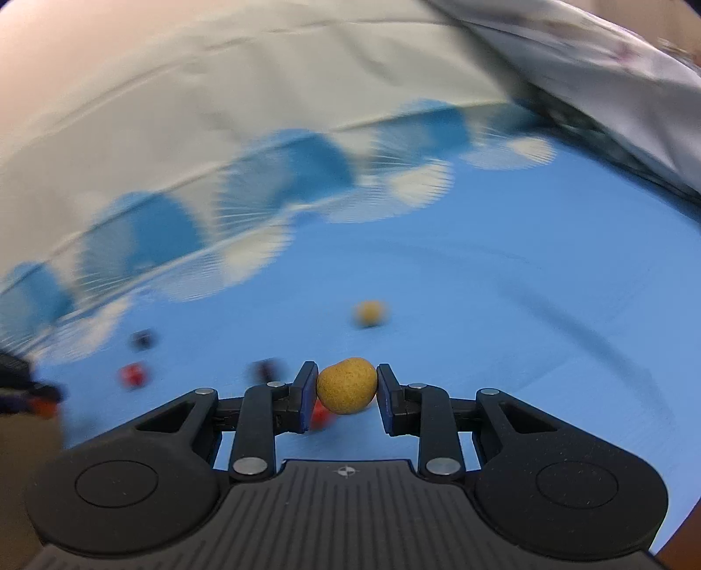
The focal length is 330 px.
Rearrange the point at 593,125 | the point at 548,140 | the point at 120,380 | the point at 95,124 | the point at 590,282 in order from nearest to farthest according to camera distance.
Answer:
the point at 590,282
the point at 120,380
the point at 95,124
the point at 593,125
the point at 548,140

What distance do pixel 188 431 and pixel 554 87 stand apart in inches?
33.48

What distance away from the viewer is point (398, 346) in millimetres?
297

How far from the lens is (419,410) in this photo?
93mm

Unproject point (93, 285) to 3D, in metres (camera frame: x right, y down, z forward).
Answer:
(-0.476, -0.016, 0.478)

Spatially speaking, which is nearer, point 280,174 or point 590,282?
point 590,282

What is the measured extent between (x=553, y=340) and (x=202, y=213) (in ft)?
1.789

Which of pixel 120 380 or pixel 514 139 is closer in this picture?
pixel 120 380

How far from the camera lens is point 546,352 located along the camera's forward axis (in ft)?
0.800

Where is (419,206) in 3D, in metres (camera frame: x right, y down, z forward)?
(0.111, -0.135, 0.487)

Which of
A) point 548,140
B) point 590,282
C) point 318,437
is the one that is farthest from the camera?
point 548,140

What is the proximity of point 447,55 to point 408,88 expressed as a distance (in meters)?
0.135

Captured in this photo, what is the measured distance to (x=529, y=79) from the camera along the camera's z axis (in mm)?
574

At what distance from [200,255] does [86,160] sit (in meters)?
0.294

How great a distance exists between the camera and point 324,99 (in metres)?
0.512

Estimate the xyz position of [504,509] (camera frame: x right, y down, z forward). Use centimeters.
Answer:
(2.6, 3.6, 4.2)

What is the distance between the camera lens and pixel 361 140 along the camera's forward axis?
558 mm

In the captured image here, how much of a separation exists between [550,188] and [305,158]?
1.402 feet

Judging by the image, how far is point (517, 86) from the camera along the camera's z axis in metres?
0.595

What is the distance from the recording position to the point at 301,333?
34.4 cm

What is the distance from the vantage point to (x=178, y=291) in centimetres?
46.8

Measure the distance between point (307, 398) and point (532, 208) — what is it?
1.475 feet

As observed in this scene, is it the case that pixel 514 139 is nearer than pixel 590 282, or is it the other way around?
pixel 590 282
